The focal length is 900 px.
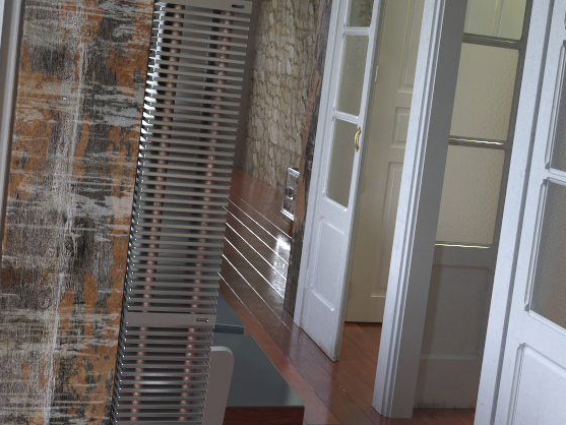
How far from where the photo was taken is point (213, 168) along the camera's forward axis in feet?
3.69

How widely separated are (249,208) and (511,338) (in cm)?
550

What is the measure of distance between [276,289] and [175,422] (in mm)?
4463

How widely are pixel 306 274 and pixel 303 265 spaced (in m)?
0.06

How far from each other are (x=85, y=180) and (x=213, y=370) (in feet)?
1.93

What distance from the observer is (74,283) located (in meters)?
1.13

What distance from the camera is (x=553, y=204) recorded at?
2772 mm

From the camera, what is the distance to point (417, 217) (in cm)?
368

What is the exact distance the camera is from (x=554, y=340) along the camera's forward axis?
271cm

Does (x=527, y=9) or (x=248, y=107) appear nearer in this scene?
(x=527, y=9)

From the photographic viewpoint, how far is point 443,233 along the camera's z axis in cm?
386

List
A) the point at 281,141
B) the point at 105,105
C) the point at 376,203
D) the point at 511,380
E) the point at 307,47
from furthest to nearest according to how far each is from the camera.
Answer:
the point at 281,141
the point at 307,47
the point at 376,203
the point at 511,380
the point at 105,105

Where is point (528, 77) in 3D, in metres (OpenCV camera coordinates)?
(0.79, -0.43, 2.88)

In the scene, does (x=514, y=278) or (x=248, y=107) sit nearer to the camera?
(x=514, y=278)

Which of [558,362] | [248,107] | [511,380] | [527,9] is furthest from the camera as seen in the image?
[248,107]

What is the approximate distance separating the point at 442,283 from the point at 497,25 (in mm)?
1116

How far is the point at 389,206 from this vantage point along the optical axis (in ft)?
16.5

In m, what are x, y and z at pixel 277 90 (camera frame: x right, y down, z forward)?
(-0.06, -1.34, 9.89)

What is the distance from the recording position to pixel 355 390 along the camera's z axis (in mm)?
4081

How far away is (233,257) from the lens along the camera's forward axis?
20.7ft

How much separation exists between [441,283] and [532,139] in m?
1.17

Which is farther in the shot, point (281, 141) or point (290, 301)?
point (281, 141)

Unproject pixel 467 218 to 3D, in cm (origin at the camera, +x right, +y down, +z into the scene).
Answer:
(79, 2, 387)
